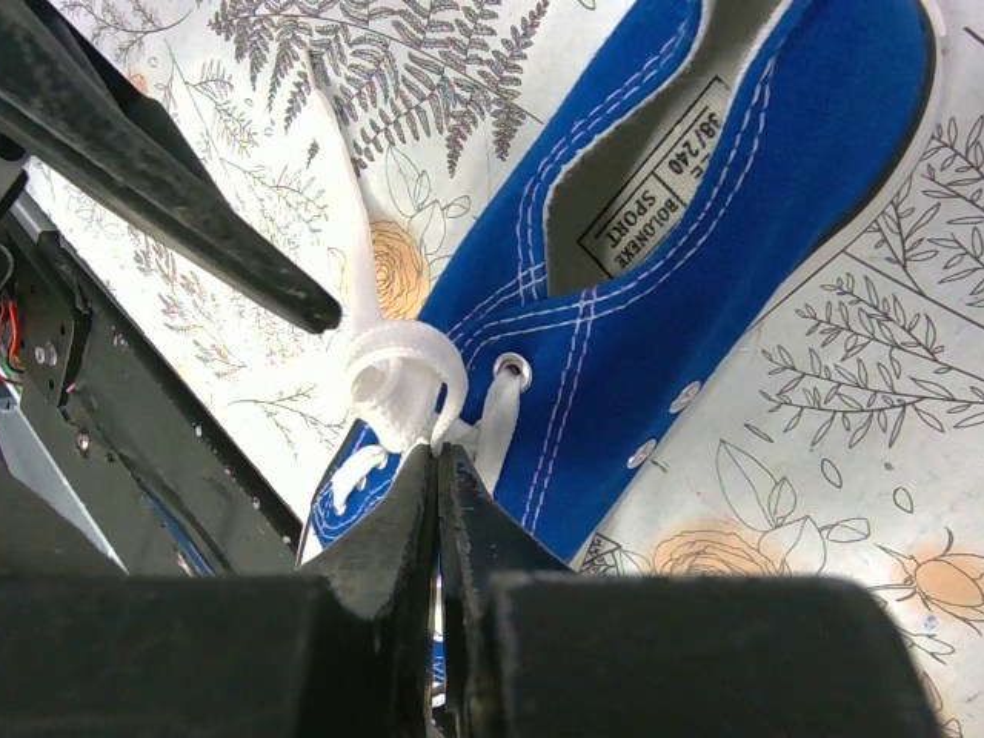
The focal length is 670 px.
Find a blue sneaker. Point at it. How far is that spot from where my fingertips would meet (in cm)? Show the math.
Where the fingertips would meet: at (439, 458), depth ≈ 14.9 cm
Blue sneaker: at (728, 137), depth ≈ 10.3 cm
Forward = object depth − fingertip depth = 10.3 − 14.9 = -4.6 cm
Right of the fingertips ≈ 4.5 cm
Down from the fingertips ≈ -5.6 cm
Distance = √(forward² + right² + down²) = √((-4.6)² + 4.5² + (-5.6)²) = 8.5 cm
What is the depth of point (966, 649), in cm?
15.1
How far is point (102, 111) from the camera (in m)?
0.087
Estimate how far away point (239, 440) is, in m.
0.303
